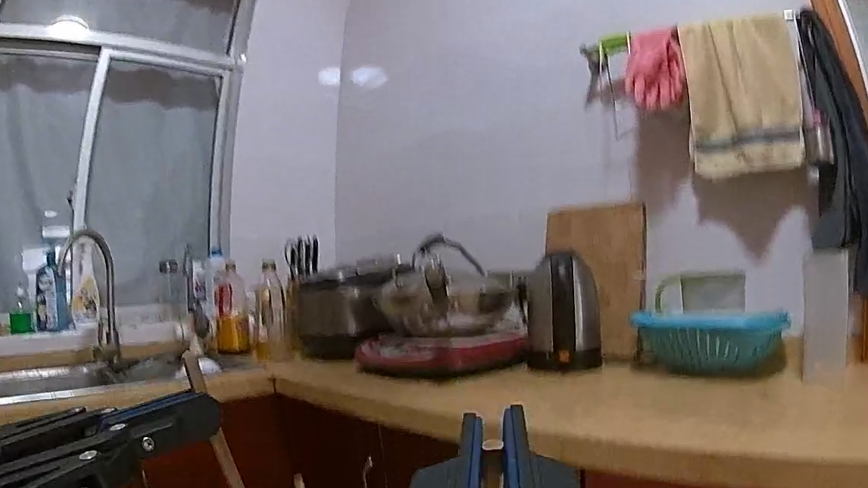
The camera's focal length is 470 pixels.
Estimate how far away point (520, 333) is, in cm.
98.8
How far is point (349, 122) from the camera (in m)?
1.668
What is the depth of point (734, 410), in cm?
53.6
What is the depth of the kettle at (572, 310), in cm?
90.7
